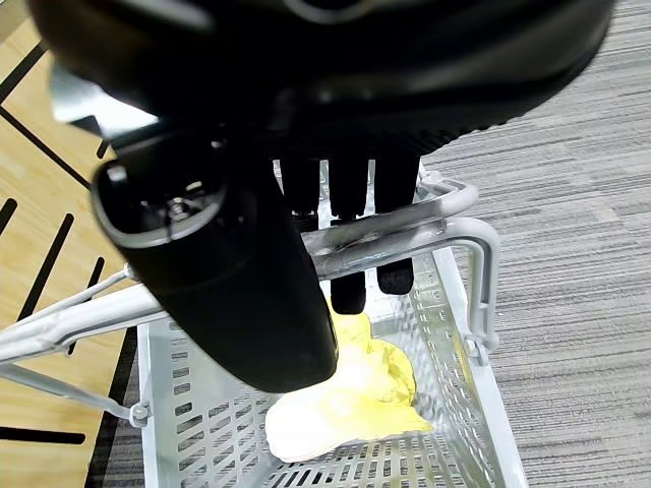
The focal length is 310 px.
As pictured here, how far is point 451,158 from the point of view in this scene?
875 mm

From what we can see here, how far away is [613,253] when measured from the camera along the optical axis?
63.0 cm

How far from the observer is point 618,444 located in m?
0.463

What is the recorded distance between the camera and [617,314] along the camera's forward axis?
56.4cm

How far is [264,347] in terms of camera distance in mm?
88

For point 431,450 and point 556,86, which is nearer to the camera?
point 556,86

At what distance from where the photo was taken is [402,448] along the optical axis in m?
0.306

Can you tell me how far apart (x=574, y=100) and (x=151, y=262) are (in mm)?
1234

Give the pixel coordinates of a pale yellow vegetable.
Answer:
(351, 390)

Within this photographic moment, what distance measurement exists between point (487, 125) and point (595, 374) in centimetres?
66.9

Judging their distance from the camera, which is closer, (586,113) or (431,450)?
(431,450)

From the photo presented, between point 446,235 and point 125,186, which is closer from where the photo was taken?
point 125,186

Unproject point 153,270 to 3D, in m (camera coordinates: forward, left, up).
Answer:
(0.064, 0.036, -0.004)

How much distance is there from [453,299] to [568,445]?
454mm

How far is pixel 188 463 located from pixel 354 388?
182mm

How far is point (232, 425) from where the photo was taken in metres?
0.323

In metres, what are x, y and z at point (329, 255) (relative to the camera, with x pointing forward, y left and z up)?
(0.105, -0.001, -0.001)

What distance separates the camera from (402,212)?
0.340 ft
